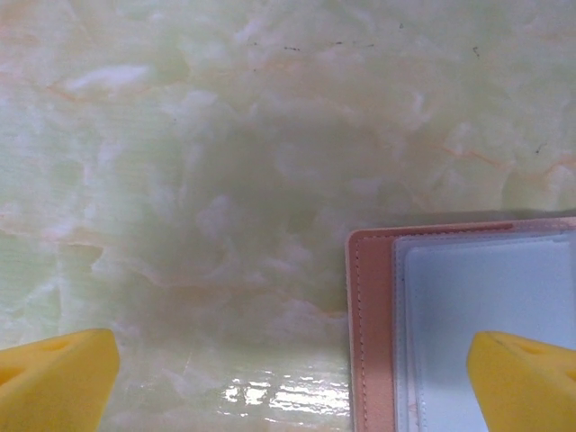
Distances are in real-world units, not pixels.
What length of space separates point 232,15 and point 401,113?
0.071 m

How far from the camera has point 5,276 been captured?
4.91 inches

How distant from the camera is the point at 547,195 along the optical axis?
0.129 metres

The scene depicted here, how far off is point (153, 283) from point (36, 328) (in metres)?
0.045

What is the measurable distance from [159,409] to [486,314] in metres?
0.123

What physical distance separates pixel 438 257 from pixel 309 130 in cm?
6.5

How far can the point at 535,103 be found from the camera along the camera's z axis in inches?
5.07

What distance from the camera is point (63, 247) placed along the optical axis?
12.5 centimetres

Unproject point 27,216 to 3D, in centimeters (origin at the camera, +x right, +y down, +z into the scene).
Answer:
(-9.3, 0.0, 12.5)

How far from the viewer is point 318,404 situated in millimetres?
127

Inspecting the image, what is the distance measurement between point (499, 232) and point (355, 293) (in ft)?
0.189

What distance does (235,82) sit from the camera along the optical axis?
127 millimetres

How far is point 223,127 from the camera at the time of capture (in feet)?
0.415

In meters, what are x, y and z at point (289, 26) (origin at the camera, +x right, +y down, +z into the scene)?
(0.000, -0.068, 0.127)

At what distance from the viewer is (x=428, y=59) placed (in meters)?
0.128

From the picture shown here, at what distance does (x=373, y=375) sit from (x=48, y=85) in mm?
157

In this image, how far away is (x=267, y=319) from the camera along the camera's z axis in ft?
0.415

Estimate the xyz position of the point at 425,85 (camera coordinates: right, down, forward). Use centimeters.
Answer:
(5.0, -4.7, 12.8)
